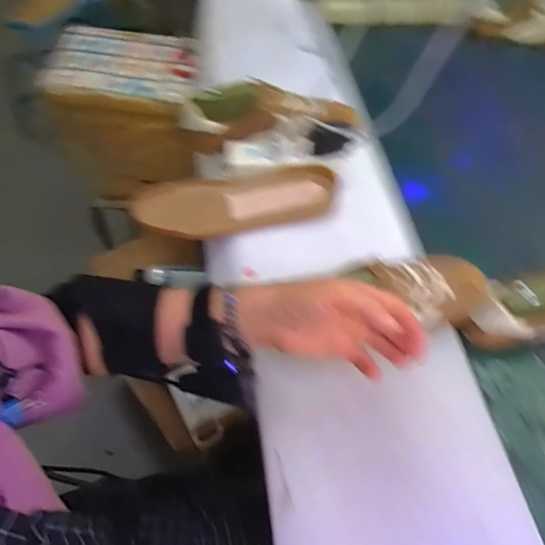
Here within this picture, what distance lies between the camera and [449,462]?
17.04 inches

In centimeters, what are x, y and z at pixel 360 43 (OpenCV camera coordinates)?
(20.4, -53.2, 99.0)

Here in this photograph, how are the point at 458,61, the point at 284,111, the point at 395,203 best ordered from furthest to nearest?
the point at 458,61
the point at 395,203
the point at 284,111

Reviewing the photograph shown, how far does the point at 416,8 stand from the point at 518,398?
882 mm

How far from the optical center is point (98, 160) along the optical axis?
3.460ft

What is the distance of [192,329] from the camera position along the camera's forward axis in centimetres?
37.1

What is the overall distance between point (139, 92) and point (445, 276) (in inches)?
29.03

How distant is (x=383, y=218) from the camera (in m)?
0.758

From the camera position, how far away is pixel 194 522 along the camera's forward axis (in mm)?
479

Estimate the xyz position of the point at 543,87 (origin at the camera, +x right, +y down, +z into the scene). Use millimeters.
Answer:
(673, -459, 1057)

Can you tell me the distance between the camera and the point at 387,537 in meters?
0.421

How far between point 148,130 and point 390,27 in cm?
61.3

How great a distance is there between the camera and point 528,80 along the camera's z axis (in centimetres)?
105.2

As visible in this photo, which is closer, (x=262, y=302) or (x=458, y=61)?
(x=262, y=302)

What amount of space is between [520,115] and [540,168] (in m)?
0.161

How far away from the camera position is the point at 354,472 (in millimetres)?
453

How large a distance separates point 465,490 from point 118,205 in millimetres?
1064

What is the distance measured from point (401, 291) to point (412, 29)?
33.01 inches

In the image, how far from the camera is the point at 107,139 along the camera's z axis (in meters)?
1.000

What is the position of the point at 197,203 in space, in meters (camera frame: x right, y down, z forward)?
(-0.101, -0.092, 0.569)

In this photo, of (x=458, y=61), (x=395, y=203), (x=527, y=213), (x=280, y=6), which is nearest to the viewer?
(x=395, y=203)

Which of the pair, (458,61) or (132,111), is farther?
(458,61)

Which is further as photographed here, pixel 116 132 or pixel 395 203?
pixel 116 132
